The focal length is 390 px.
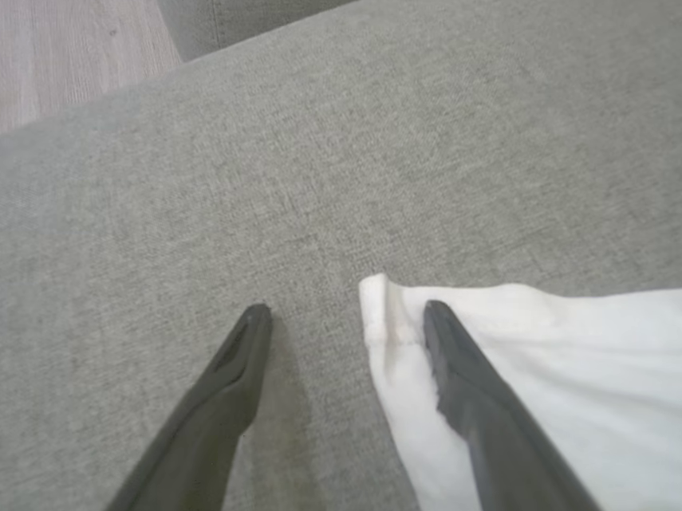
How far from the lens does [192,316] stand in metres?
0.103

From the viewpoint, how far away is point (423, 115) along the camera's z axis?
0.119m

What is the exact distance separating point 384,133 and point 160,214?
0.231 ft

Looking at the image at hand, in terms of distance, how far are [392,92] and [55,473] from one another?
0.141 metres

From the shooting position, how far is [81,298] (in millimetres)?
109

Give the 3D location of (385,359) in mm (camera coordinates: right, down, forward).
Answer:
(11, 25, 92)

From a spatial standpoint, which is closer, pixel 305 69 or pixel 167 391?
pixel 167 391

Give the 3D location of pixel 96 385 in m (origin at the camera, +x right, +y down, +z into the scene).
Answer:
(-0.064, 0.034, 0.100)

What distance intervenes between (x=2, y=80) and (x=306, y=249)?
0.751m

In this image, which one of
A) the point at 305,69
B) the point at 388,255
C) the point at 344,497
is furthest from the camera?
the point at 305,69

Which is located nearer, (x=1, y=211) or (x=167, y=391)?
(x=167, y=391)

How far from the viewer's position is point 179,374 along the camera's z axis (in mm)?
98

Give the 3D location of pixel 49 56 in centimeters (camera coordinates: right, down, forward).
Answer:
(-44.4, -30.4, 59.9)

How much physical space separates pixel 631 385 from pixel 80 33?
2.602 feet

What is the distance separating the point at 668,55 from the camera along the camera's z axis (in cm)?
11.5

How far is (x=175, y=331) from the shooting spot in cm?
10.2

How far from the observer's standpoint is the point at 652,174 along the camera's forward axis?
103 millimetres

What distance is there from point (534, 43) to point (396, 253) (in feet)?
0.269

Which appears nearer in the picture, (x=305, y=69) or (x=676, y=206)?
(x=676, y=206)

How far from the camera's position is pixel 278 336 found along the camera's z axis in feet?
0.324

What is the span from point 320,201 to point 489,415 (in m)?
0.071

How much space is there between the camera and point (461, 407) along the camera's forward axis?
0.253 ft

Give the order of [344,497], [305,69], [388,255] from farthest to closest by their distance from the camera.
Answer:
1. [305,69]
2. [388,255]
3. [344,497]
